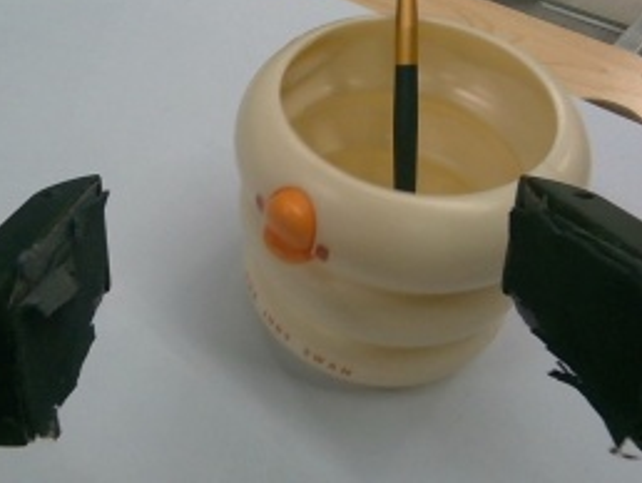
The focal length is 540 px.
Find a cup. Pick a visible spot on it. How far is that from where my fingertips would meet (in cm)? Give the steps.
Where the fingertips would meet: at (297, 225), depth: about 11.2 cm
Cup: at (374, 260), depth: about 13.3 cm
Ahead = object depth - fingertip depth = 13.3 - 11.2 = 2.1 cm
Right of the fingertips: about 2.1 cm
Down from the fingertips: about 1.0 cm
Distance = sqrt(ahead^2 + right^2 + down^2) = sqrt(2.1^2 + 2.1^2 + 1.0^2) = 3.1 cm
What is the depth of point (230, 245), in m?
0.240
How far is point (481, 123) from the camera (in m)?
0.190
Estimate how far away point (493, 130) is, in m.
0.187
